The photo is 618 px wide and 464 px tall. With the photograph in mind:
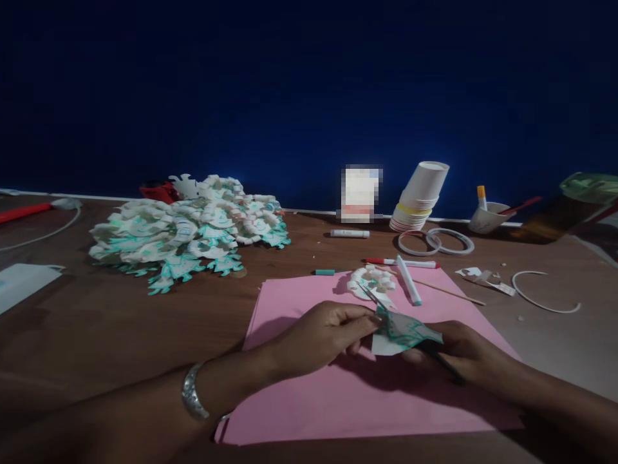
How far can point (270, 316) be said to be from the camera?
11.46 inches

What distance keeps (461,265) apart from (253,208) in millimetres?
443

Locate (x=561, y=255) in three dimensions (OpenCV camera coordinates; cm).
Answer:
(51.3, 6.2, 35.4)

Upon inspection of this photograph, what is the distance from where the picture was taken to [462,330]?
0.616ft

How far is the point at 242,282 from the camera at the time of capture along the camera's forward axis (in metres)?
0.350

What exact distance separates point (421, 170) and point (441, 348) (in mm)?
338

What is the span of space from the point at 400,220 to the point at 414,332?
300 millimetres

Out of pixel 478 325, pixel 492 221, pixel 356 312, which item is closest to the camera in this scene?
pixel 356 312

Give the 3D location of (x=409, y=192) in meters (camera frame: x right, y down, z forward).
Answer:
(0.192, -0.101, 0.374)

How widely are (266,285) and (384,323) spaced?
198 millimetres

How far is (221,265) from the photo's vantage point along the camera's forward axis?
14.91 inches

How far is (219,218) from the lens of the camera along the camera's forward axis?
0.394m

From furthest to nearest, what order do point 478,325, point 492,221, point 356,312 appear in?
point 492,221, point 478,325, point 356,312

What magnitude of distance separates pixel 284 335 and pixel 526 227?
0.561 metres

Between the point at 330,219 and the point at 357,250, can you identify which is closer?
the point at 357,250

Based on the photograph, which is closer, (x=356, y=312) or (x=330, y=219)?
(x=356, y=312)

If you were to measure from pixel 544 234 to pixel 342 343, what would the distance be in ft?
1.731

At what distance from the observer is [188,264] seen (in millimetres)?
363

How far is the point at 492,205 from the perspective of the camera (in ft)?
1.367

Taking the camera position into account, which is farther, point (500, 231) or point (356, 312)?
point (500, 231)

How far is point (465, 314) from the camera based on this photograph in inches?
10.66

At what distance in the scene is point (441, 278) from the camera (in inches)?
12.92

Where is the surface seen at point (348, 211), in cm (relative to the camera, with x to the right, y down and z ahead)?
(9.3, -6.4, 47.3)
